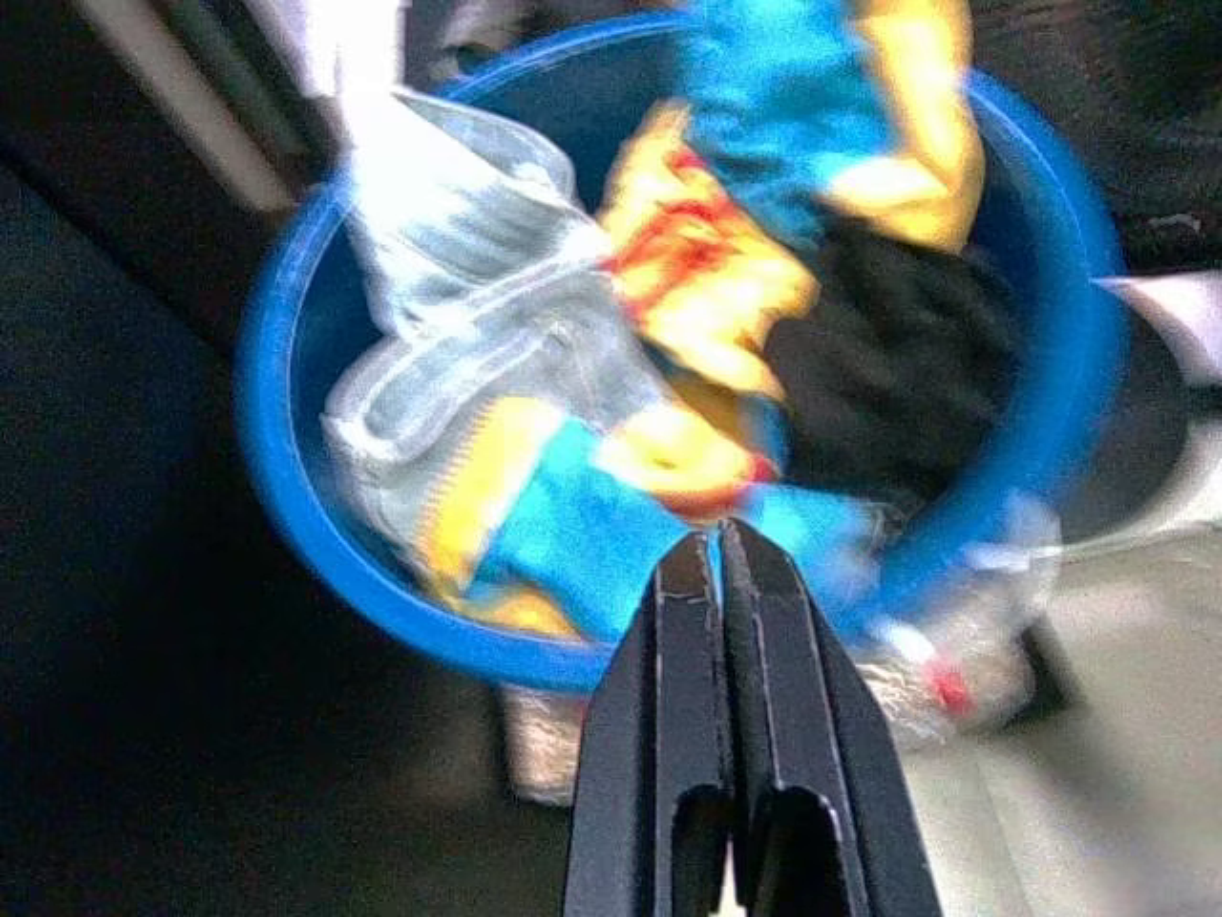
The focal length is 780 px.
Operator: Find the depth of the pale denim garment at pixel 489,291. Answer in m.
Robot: 0.338m.
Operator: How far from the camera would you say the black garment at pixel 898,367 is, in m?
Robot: 0.290m.
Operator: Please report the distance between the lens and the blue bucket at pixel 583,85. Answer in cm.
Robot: 41.7cm.
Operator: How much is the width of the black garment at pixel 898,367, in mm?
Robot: 89mm.
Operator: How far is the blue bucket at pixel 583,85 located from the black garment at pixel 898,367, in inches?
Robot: 9.6in.
